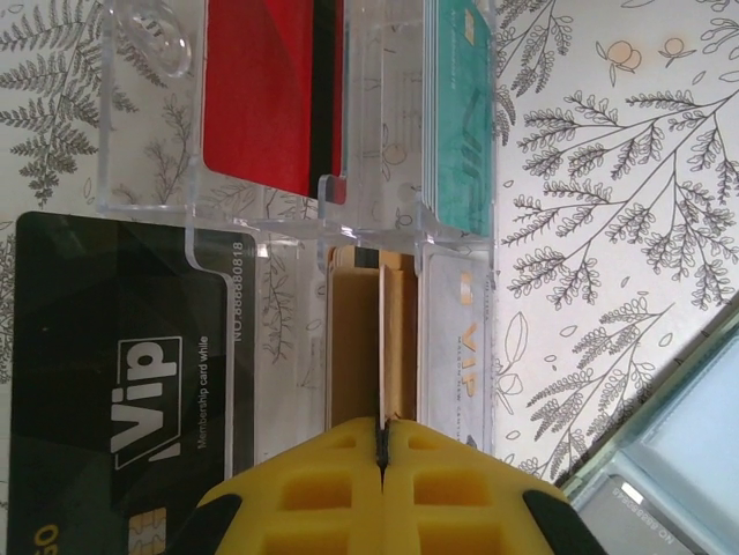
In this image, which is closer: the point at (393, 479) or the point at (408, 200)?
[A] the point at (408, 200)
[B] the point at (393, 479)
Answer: B
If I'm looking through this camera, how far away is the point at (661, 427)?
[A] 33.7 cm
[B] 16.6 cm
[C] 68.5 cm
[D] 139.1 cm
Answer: B
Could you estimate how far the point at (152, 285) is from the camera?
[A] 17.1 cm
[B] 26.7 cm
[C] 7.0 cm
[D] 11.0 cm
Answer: D
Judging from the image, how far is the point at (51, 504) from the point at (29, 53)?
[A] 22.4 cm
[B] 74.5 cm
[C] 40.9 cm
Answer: A
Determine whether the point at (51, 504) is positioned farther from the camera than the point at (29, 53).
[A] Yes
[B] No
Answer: B
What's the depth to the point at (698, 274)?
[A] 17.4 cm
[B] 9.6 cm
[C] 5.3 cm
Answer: A
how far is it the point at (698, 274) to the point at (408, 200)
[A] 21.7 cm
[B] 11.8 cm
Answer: B
